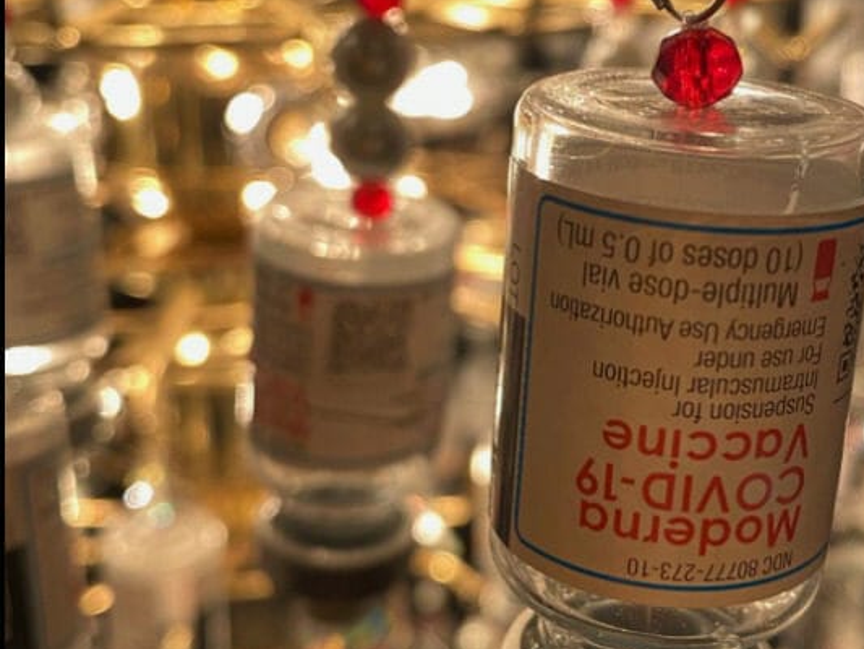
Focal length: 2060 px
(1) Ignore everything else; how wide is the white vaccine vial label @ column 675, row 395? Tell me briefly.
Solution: The white vaccine vial label @ column 675, row 395: about 2.6cm.
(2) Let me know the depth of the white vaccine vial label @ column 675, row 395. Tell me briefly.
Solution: 13.5cm, roughly.
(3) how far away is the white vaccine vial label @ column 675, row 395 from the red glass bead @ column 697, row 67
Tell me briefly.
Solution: Approximately 2.2cm.
